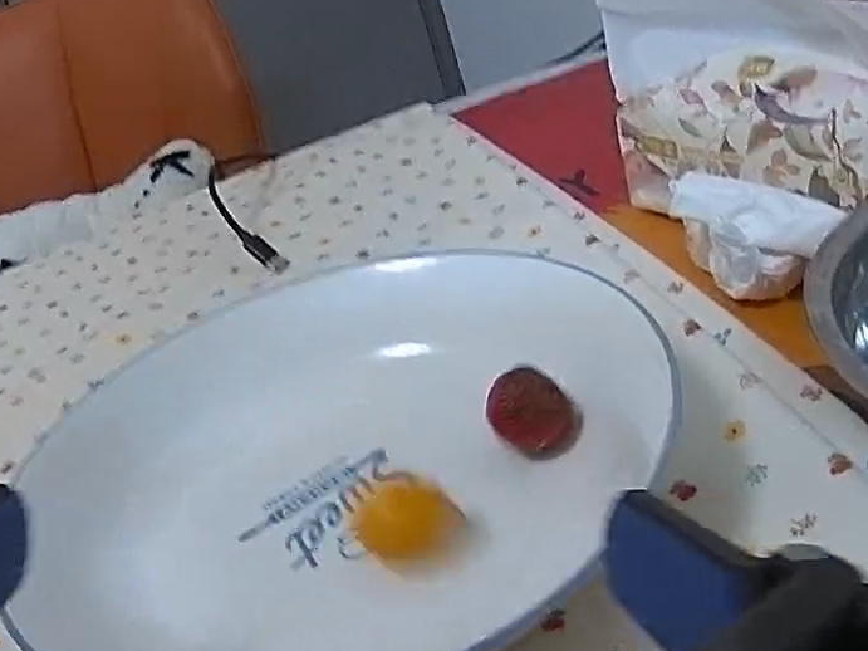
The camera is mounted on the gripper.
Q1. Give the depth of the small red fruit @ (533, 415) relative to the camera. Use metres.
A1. 0.265 metres

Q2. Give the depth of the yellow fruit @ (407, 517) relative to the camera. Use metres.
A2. 0.252 metres

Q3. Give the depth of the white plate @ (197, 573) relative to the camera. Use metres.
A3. 0.280 metres

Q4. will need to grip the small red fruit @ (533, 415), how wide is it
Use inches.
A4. 1.1 inches

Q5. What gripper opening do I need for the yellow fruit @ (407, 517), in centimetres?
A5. 2.6 centimetres

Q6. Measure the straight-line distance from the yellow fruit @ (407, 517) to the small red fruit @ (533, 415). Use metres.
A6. 0.048 metres

